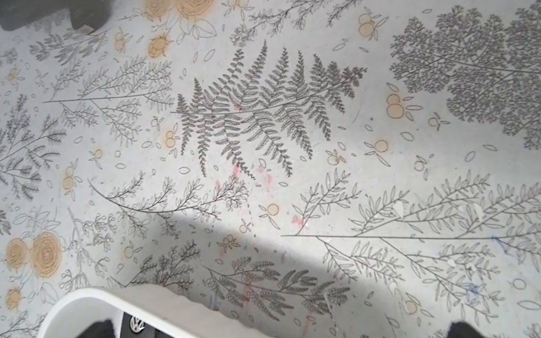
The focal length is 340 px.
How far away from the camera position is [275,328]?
24.9 cm

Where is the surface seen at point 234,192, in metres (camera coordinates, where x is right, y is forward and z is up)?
(-0.028, 0.267, -0.016)

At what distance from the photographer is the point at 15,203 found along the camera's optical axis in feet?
1.154

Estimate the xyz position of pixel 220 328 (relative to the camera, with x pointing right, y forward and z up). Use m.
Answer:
(-0.031, 0.221, -0.093)

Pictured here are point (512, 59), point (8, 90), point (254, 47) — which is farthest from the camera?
point (8, 90)

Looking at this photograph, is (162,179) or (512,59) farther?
(162,179)

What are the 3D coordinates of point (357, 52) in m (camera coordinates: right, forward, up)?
(0.063, 0.240, 0.079)

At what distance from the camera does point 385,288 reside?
0.735 feet

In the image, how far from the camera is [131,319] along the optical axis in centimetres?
26.9

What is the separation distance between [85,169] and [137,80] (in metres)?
0.092

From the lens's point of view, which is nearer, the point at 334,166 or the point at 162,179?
the point at 334,166

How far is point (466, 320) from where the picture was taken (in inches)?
8.14

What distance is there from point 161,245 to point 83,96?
0.160m

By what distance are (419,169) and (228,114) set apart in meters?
0.148

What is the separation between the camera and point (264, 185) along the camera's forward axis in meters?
0.259

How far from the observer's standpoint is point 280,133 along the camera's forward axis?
0.844ft

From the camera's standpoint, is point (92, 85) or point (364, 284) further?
point (92, 85)

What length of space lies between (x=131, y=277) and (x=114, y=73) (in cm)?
17.3

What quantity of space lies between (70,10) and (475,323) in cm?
41.7

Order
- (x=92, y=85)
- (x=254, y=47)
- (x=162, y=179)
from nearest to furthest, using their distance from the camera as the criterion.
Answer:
(x=254, y=47)
(x=162, y=179)
(x=92, y=85)

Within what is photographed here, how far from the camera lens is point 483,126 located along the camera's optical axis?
0.209 m

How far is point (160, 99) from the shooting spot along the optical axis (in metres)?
0.299

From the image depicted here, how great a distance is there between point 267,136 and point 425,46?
125 millimetres
